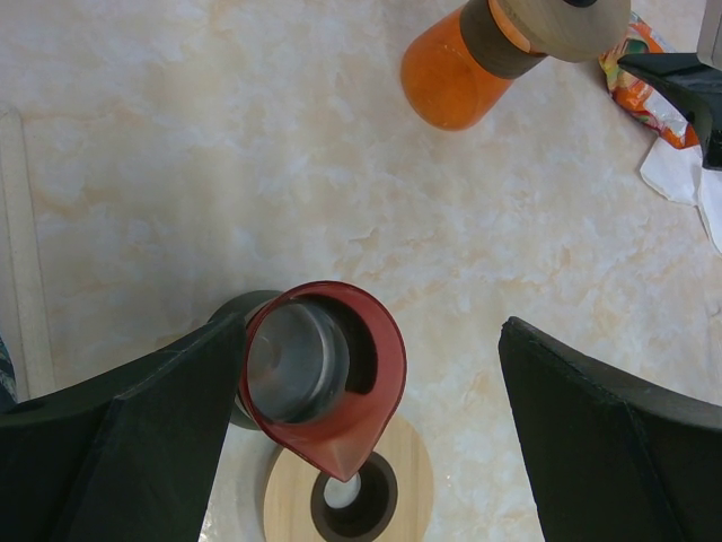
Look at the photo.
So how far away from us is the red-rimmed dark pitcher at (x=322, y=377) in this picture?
approx. 305mm
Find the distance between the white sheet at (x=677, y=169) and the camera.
approx. 529mm
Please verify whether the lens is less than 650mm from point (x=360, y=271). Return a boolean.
true
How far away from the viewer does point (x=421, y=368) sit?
approx. 348mm
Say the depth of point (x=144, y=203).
approx. 282mm
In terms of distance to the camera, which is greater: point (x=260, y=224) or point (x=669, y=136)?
point (x=669, y=136)
